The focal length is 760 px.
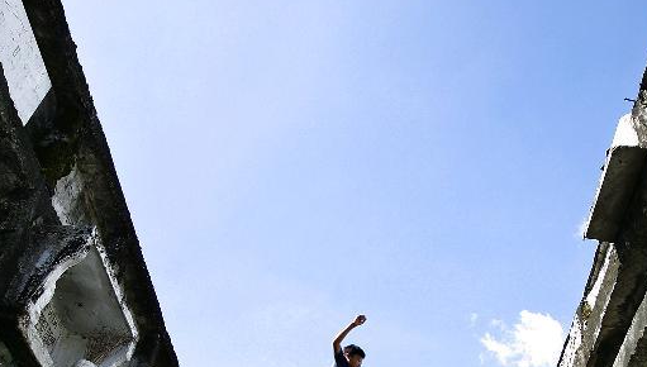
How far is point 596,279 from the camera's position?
4858 mm

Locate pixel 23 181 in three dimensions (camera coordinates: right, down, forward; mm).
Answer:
(-2191, -6, 5682)

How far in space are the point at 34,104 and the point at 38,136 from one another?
272 mm

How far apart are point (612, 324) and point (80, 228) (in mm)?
4068

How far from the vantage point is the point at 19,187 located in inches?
226

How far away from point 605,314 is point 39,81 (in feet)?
14.9

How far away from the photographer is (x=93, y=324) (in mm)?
6954

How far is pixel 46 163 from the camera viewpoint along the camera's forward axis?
242 inches

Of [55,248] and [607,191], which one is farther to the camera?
[55,248]

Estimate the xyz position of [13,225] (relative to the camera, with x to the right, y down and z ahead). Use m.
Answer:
(-2.22, 0.31, 5.55)

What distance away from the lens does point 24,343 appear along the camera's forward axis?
5.50 m

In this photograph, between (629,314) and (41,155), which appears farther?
(41,155)

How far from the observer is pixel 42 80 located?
20.2 feet

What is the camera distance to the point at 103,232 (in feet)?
24.3

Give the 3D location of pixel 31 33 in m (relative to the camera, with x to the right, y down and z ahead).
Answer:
(-2.24, -1.14, 6.04)

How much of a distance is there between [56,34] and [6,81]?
82 centimetres

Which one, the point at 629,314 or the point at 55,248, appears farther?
the point at 55,248

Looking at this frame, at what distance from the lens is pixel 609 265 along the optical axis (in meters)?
4.38

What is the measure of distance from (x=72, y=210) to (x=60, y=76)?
46.7 inches

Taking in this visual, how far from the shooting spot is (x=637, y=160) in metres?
3.97

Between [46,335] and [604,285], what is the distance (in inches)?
180
